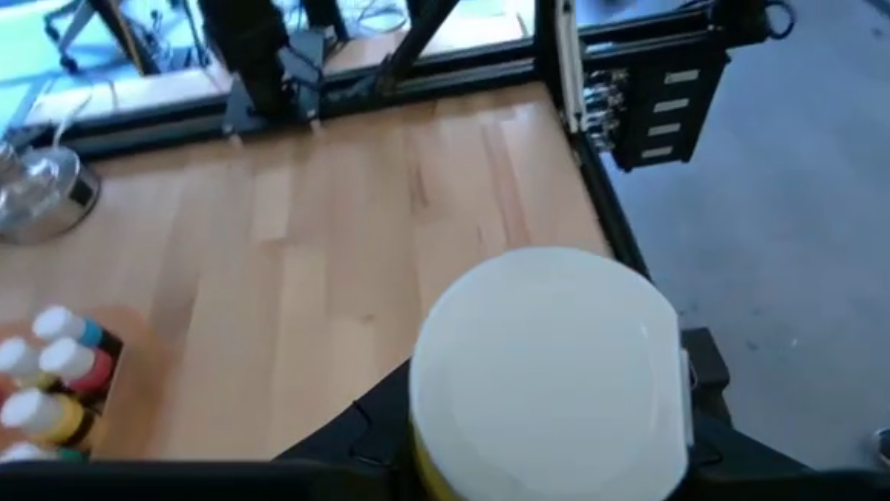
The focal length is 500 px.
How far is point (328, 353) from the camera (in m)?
0.46
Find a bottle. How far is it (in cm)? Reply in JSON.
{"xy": [49, 417], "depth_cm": 35.9}
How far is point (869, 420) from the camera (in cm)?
114.6
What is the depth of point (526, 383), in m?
0.05
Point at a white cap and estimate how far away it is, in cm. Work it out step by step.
Location: (66, 359)
Edges: (58, 375), (75, 342)
Size in pixels = √((75 − 58)² + (375 − 342)²) = 37 px
Actual size ≈ 2.6 cm
Distance = focal length × actual size / size in pixels = 500 × 2.6 / 37 = 35.1 cm
